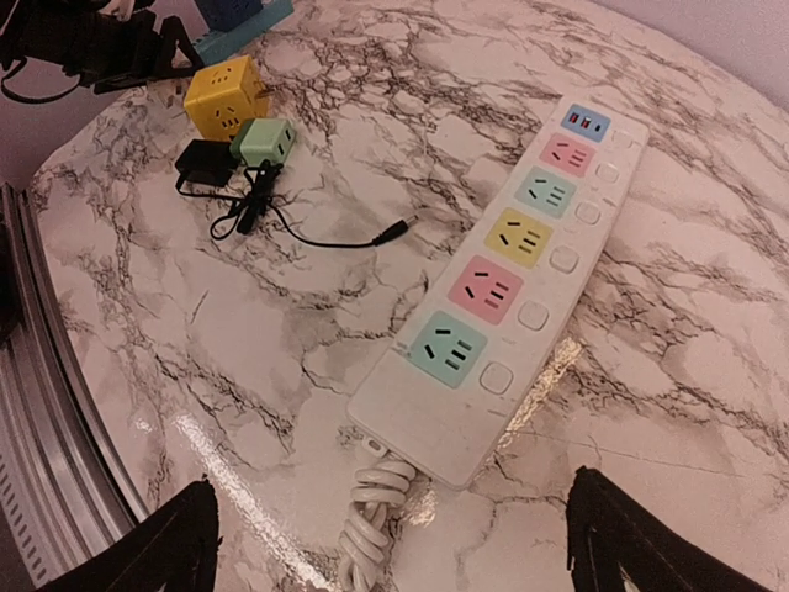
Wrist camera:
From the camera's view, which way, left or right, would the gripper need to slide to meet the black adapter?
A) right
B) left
B)
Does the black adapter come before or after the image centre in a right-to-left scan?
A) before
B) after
B)
